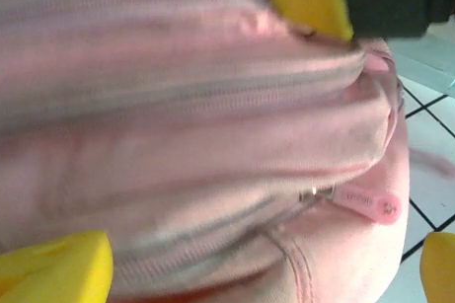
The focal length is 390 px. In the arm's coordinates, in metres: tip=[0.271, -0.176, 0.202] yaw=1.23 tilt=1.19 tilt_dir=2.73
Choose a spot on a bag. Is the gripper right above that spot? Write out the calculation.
Bag: at (143, 87)
Spot straight below the gripper: below the image
Error right in the image: about -0.042 m
Error up in the image: about 0.066 m
Image right, in the arm's axes = (cos(yaw), sin(yaw)) = (cos(1.23), sin(1.23)) = (0.334, 0.942)
Image up, in the arm's axes = (-sin(yaw), cos(yaw)) = (-0.942, 0.334)
Move = error right * image right + error up * image up = -0.042 * (0.334, 0.942) + 0.066 * (-0.942, 0.334) = (-0.076, -0.018) m
Target = tip + move = (0.271, -0.176) + (-0.076, -0.018) = (0.195, -0.194) m
Distance to move = sqrt((-0.076)^2 + (-0.018)^2) = 0.078 m
Lined up (within 0.02 m)? 0.078 >= 0.02, so no
